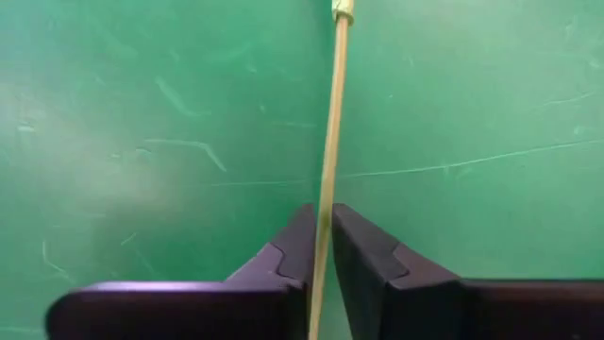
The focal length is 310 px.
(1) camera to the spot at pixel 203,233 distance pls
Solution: approximately 115 millimetres
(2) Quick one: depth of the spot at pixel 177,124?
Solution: approximately 118 millimetres
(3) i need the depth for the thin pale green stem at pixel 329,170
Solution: approximately 115 millimetres
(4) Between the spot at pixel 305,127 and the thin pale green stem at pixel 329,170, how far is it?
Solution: approximately 21 millimetres
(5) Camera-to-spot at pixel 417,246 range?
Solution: approximately 122 millimetres
